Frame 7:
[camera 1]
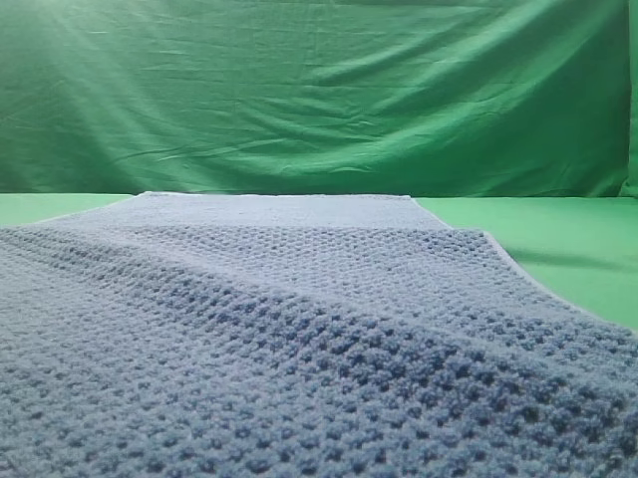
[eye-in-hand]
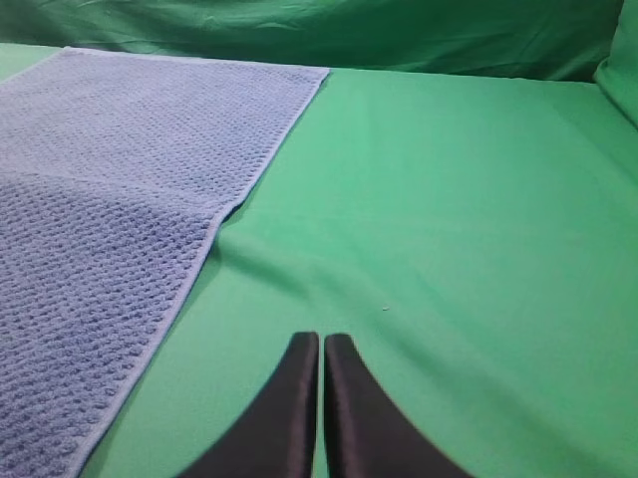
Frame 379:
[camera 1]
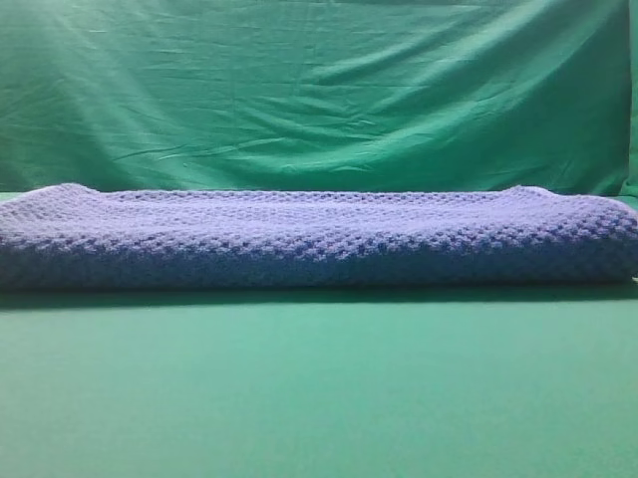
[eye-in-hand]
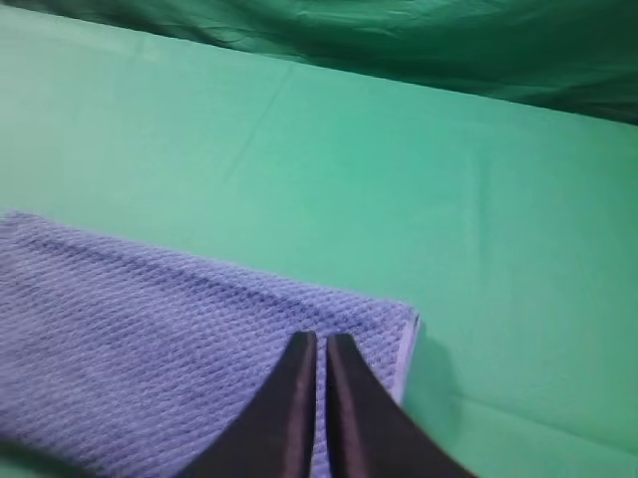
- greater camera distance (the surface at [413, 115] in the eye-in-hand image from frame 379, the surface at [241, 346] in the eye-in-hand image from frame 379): the surface at [413, 115] in the eye-in-hand image from frame 379
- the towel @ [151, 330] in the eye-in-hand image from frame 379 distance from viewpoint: 49 cm
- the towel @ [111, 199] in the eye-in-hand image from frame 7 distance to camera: 42 cm
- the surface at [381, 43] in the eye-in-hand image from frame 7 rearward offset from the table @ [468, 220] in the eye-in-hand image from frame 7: 42 cm
